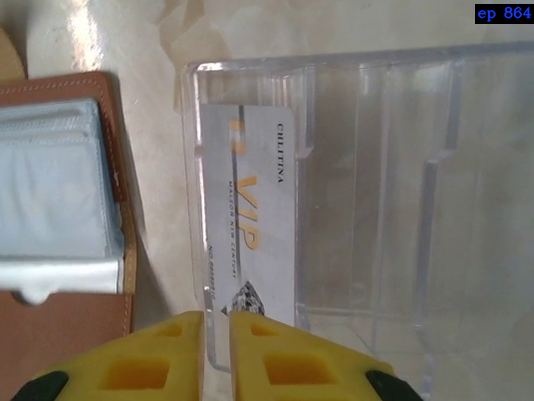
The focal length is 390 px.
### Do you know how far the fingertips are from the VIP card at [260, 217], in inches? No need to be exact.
2 inches

